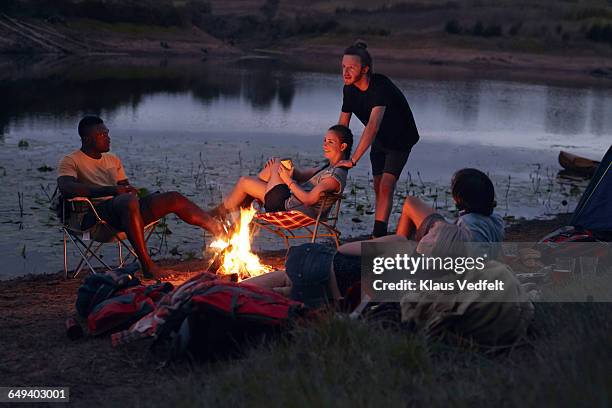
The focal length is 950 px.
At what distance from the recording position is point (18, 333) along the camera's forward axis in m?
4.89

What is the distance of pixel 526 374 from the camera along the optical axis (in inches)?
133

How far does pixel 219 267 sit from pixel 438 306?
213 centimetres

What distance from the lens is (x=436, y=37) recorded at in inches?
2008

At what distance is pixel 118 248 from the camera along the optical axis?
737 cm

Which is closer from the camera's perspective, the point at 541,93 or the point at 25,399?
the point at 25,399

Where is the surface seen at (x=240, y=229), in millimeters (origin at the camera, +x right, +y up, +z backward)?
(-428, -167, -6176)

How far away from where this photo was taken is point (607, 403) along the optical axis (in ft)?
9.35

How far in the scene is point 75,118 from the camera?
1702 centimetres

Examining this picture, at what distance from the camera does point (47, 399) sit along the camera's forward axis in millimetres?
3951

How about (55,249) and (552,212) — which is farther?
(552,212)

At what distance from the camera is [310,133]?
17719 millimetres

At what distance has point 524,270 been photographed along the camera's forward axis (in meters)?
6.00

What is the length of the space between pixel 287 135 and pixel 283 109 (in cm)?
525

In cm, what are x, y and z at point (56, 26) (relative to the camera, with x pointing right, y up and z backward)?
(-1049, 747, -3975)

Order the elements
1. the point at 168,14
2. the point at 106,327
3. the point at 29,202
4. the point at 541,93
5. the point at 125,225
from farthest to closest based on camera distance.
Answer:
the point at 168,14
the point at 541,93
the point at 29,202
the point at 125,225
the point at 106,327

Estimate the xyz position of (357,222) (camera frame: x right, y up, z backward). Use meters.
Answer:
(0.51, -0.18, -9.34)

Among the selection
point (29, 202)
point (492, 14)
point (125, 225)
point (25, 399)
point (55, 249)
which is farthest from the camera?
point (492, 14)

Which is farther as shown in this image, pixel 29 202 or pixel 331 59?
pixel 331 59

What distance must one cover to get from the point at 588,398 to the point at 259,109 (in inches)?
748

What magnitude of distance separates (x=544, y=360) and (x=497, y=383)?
12.8 inches

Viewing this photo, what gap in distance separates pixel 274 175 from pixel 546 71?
129ft

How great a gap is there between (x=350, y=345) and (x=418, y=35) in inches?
1985
